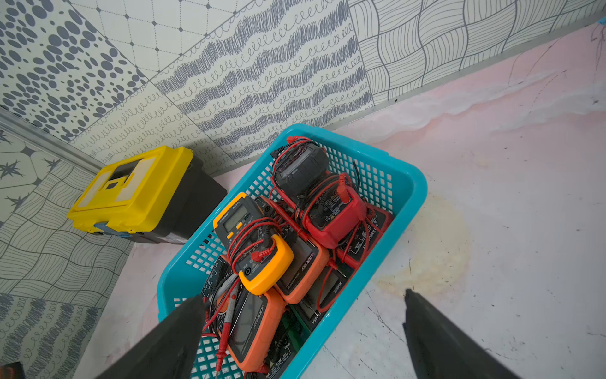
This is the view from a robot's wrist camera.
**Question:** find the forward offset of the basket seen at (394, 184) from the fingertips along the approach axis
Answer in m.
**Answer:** About 0.174 metres

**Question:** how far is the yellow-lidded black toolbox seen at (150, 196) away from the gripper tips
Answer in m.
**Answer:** About 0.408 metres

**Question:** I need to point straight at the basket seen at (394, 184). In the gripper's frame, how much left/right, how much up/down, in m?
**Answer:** Right: 0.115 metres; down: 0.029 metres

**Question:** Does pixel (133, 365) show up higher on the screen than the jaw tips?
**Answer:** No

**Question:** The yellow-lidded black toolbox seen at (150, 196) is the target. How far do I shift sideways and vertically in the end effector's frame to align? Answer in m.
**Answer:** Left: 0.281 metres; down: 0.105 metres

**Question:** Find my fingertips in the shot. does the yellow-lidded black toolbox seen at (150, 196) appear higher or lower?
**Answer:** Higher

